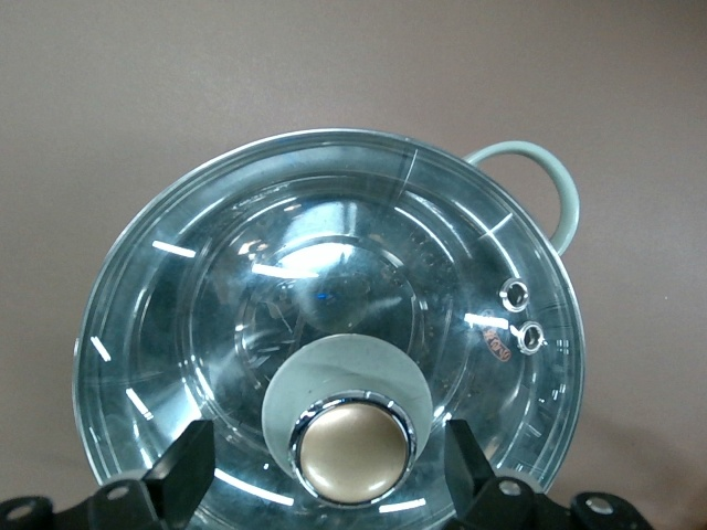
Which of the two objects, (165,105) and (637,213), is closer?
(165,105)

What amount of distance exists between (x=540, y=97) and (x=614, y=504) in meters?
0.305

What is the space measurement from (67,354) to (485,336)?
0.307 metres

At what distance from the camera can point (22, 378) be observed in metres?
0.324

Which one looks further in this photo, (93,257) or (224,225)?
(93,257)

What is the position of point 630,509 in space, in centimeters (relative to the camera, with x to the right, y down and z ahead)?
(6.2, 5.5, 9.7)

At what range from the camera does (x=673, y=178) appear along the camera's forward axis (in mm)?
348

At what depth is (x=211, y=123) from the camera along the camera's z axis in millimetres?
303

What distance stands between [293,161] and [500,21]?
9.18 inches

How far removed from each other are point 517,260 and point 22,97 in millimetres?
335

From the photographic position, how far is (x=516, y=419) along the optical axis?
0.207 metres

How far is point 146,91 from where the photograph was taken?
0.296 m

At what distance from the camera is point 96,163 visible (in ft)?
0.991

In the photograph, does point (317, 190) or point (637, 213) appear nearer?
point (317, 190)

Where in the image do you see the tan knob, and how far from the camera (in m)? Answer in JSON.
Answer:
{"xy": [355, 447], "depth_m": 0.142}

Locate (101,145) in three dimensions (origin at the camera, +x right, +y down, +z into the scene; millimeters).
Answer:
(-181, -88, 300)

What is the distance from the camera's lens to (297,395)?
0.152 m

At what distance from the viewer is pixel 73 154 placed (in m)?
0.300
